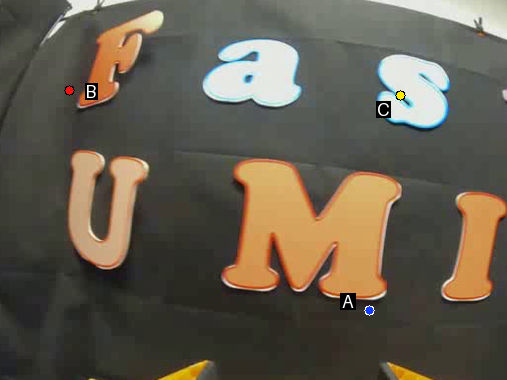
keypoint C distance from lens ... 0.770 m
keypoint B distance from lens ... 0.908 m
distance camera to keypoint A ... 0.695 m
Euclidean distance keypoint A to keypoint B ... 1.212 m
